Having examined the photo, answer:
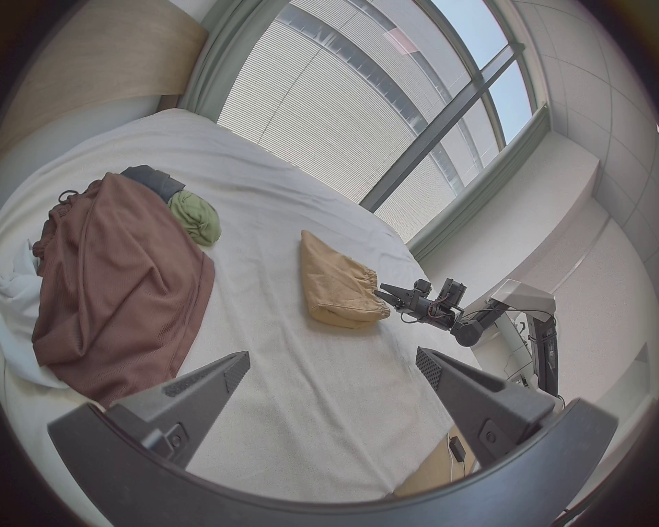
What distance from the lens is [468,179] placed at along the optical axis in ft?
4.909

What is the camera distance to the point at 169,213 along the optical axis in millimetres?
238

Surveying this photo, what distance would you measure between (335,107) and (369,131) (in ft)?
1.053

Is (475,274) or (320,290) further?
(475,274)

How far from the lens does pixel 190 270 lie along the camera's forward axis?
227mm

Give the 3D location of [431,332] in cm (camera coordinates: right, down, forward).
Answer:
(42.7, 28.5, 65.9)

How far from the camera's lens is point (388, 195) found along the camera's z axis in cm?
146.4

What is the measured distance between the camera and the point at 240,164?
584mm

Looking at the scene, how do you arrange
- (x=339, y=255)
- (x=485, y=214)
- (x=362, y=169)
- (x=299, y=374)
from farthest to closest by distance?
1. (x=485, y=214)
2. (x=362, y=169)
3. (x=339, y=255)
4. (x=299, y=374)

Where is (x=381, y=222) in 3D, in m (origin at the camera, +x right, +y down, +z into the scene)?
(0.464, -0.374, 1.536)

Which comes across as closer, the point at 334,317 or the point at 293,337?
the point at 293,337

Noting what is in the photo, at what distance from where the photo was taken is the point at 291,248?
459 mm

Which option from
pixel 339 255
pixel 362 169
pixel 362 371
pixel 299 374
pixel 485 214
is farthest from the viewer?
pixel 485 214

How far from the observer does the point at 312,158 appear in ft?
3.922

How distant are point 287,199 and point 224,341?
53.5cm

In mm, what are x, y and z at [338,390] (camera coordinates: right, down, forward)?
(16, 226, 276)

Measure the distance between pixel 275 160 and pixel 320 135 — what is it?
0.449 meters

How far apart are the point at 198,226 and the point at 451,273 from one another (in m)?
2.288

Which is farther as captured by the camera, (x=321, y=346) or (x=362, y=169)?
(x=362, y=169)

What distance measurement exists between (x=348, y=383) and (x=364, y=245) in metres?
0.626

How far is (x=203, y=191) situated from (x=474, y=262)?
2333mm

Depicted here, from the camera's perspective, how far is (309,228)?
0.586 m

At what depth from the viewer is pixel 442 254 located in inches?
76.67
